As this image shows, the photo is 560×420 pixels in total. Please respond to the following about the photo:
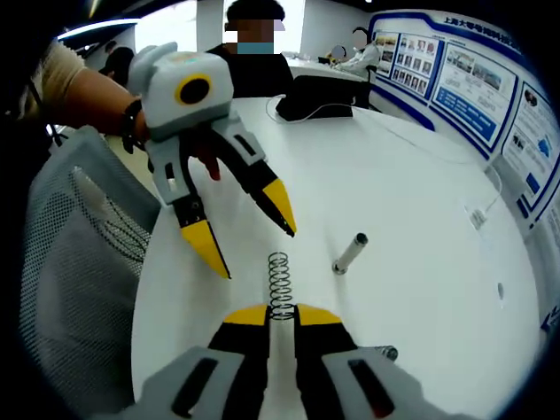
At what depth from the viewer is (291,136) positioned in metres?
0.355

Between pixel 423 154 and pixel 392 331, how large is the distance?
48.1cm

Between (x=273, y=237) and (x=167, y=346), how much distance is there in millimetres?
163

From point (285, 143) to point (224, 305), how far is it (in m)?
0.286

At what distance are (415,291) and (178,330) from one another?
25.6cm

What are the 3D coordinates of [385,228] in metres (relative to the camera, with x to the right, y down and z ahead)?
(0.139, 0.023, 0.219)

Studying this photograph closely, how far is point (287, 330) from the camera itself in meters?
0.139

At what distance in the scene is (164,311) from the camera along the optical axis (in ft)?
0.449

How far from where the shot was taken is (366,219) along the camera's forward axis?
22.7 cm

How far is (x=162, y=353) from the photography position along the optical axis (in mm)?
108

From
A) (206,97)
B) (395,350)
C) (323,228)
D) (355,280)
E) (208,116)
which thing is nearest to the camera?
(395,350)

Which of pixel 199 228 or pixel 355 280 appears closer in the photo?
pixel 199 228

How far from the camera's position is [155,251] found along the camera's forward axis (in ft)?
0.584

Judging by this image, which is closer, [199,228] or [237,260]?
[199,228]

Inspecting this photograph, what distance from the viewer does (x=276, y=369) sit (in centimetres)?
11.4

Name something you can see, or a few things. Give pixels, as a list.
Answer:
- spring [278,280]

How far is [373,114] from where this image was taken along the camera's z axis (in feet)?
1.772

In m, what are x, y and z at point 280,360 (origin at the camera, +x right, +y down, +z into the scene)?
(0.000, 0.127, 0.121)
